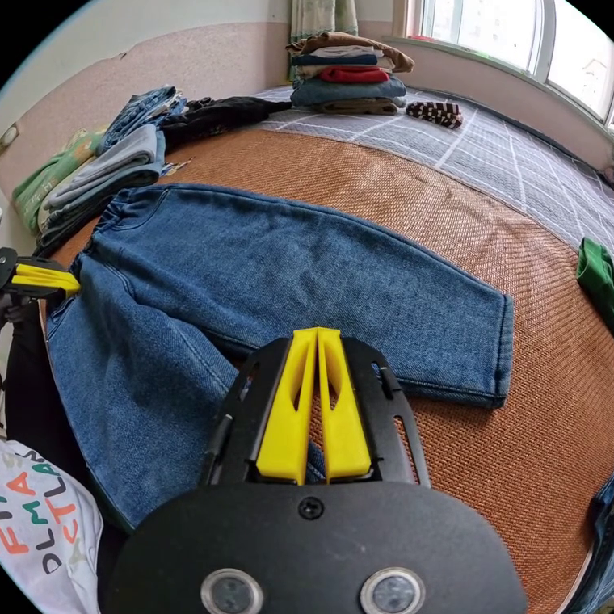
What's the range from the camera to the point at (282, 221)?
Answer:
16 in from the camera.
What distance separates the point at (292, 158) from the camera?
Answer:
About 23 in from the camera.
What distance separates the point at (279, 330) from the camera?
Answer:
Maybe 11 in.
Which is nearer in depth, the point at (433, 407) or the point at (182, 220)?
Answer:
Closer: the point at (433, 407)
